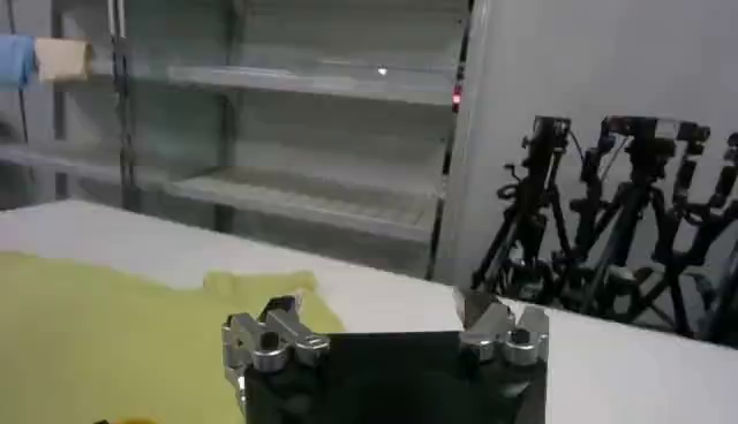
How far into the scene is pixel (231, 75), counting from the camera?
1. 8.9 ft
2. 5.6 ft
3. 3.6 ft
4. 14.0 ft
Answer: 3
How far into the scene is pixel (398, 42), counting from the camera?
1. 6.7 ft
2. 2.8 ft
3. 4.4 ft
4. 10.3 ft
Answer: 3
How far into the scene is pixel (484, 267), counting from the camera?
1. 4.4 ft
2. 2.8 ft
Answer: 1
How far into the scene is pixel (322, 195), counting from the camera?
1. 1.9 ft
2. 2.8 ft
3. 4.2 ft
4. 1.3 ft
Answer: 3
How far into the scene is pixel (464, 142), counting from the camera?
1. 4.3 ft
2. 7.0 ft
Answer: 1
